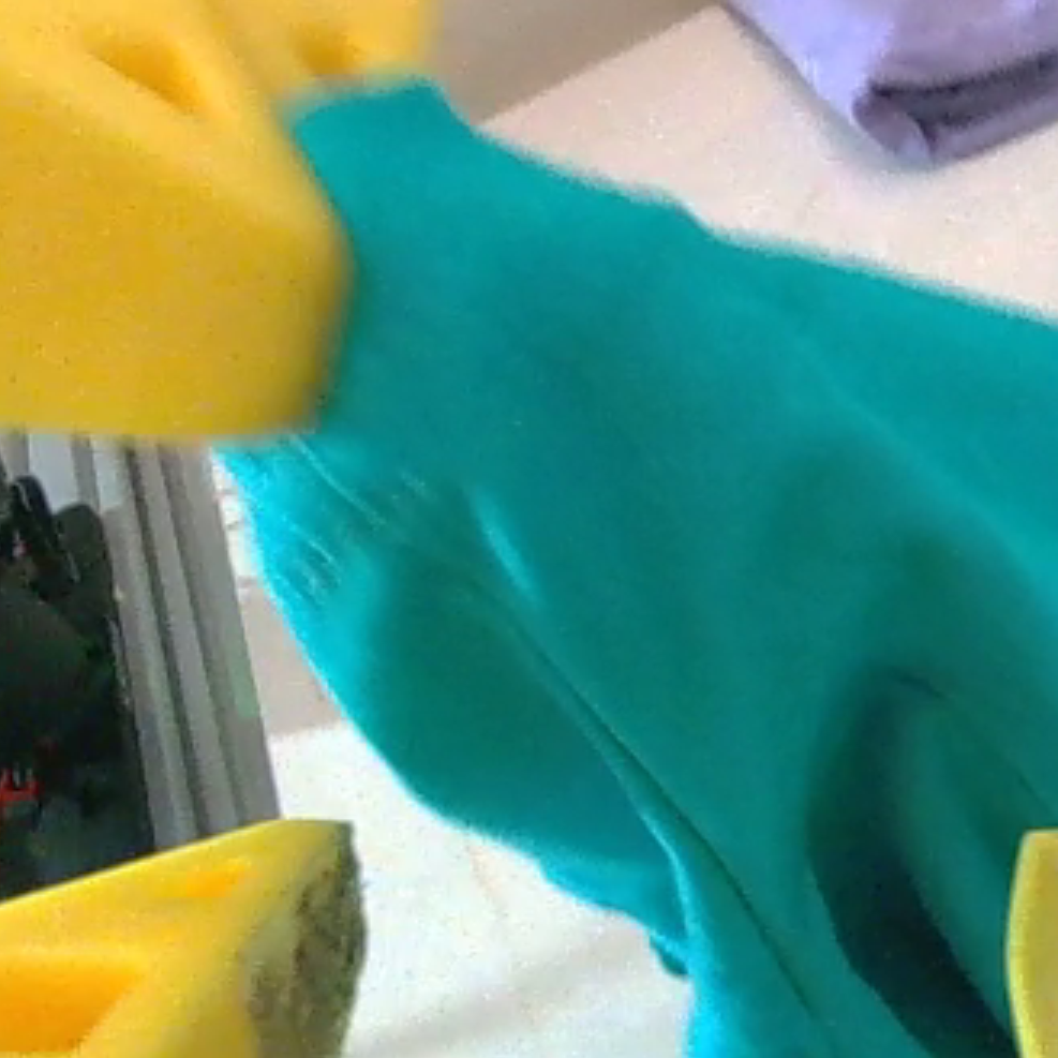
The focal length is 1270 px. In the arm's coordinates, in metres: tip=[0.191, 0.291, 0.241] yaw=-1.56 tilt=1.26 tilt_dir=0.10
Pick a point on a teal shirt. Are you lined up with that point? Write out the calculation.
Teal shirt: at (750, 580)
Where the gripper would land if lowered straight down: (687, 885)
Gap right in the picture ≈ 0.009 m
Gap up in the picture ≈ 0.013 m
Picture right, in the arm's axes = (cos(yaw), sin(yaw)) = (cos(-1.56), sin(-1.56)) = (0.011, -1.000)
Picture up, in the arm's axes = (-sin(yaw), cos(yaw)) = (1.000, 0.011)
Move = gap right × picture right + gap up × picture up = 0.009 × (0.011, -1.000) + 0.013 × (1.000, 0.011) = (0.013, -0.009) m
Goal = tip + move = (0.191, 0.291) + (0.013, -0.009) = (0.204, 0.282) m
Length of the move = √(0.013² + (-0.009)²) = 0.016 m
Lined up (within 0.02 m)? 0.016 < 0.02, so yes
